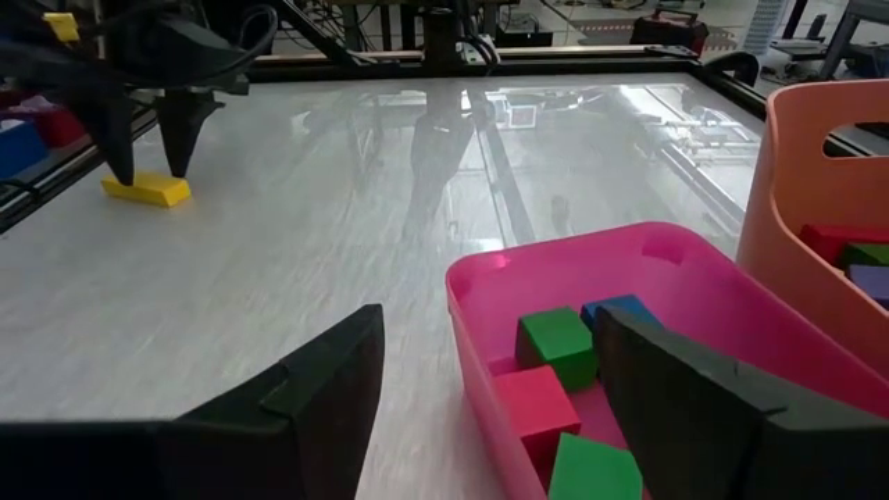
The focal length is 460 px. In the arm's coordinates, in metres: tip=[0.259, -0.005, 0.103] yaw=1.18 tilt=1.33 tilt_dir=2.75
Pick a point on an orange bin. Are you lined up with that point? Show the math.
Orange bin: pixel (820, 153)
Where the gripper would land, going straight down: below the image
Error right in the image: about 0.188 m
Error up in the image: about 0.152 m
Image right, in the arm's axes = (cos(yaw), sin(yaw)) = (cos(1.18), sin(1.18)) = (0.381, 0.925)
Image up, in the arm's axes = (-sin(yaw), cos(yaw)) = (-0.925, 0.381)
Move = error right * image right + error up * image up = 0.188 * (0.381, 0.925) + 0.152 * (-0.925, 0.381) = (-0.069, 0.232) m
Goal = tip + move = (0.259, -0.005) + (-0.069, 0.232) = (0.190, 0.227) m
Distance to move = sqrt((-0.069)^2 + 0.232^2) = 0.242 m
Lined up (within 0.02 m)? 0.242 >= 0.02, so no
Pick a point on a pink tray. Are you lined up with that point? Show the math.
Pink tray: pixel (472, 278)
Where the gripper would land, going straight down: below the image
Error right in the image: about 0.001 m
Error up in the image: about 0.084 m
Image right, in the arm's axes = (cos(yaw), sin(yaw)) = (cos(1.18), sin(1.18)) = (0.381, 0.925)
Image up, in the arm's axes = (-sin(yaw), cos(yaw)) = (-0.925, 0.381)
Move = error right * image right + error up * image up = 0.001 * (0.381, 0.925) + 0.084 * (-0.925, 0.381) = (-0.077, 0.033) m
Goal = tip + move = (0.259, -0.005) + (-0.077, 0.033) = (0.182, 0.028) m
Distance to move = sqrt((-0.077)^2 + 0.033^2) = 0.084 m
Lined up (within 0.02 m)? 0.084 >= 0.02, so no
